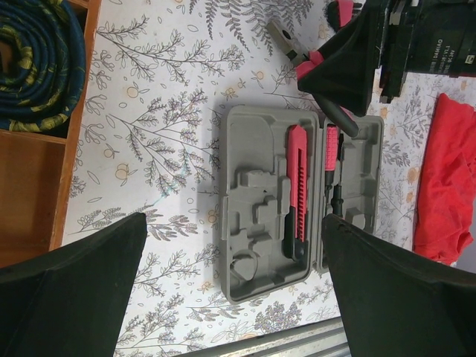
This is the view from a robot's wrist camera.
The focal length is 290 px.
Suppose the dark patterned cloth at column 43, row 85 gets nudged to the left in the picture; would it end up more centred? no
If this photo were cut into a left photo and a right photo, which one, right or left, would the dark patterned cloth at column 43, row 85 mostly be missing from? right
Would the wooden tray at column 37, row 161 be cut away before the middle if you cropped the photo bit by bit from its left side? yes
